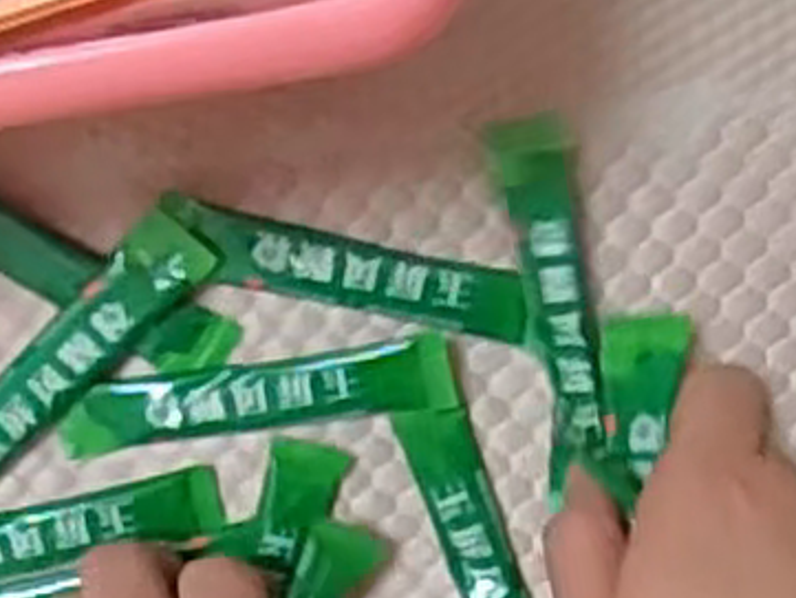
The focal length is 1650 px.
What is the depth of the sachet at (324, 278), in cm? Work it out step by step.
Endpoints: (160, 208), (525, 290)
Real span ≈ 10.8 cm
Span in the image = sqrt((525 - 160)^2 + (290 - 208)^2) = 374 px
Depth = focal length * real span / span in the image = 1650 * 10.8 / 374 = 47.6 cm
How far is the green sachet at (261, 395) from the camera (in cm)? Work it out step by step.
Endpoints: (62, 420), (458, 367)
Real span ≈ 11.6 cm
Span in the image = sqrt((458 - 62)^2 + (420 - 367)^2) = 400 px
Depth = focal length * real span / span in the image = 1650 * 11.6 / 400 = 47.9 cm
